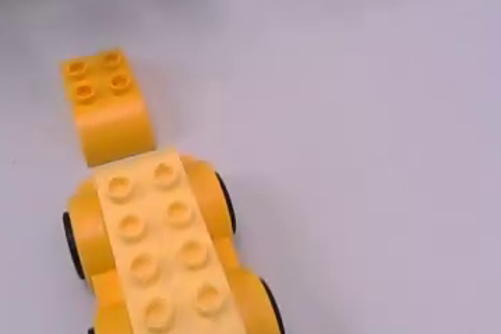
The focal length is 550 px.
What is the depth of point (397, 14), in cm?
30.2
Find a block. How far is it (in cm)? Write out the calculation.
Location: (106, 105)
Endpoints: (73, 115), (142, 95)
Apparent span = sqrt((142 - 73)^2 + (115 - 95)^2) = 72 px
Real span ≈ 3.1 cm
Depth = focal length * real span / apparent span = 550 * 3.1 / 72 = 23.7 cm
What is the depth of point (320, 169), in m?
0.241
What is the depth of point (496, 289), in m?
0.205
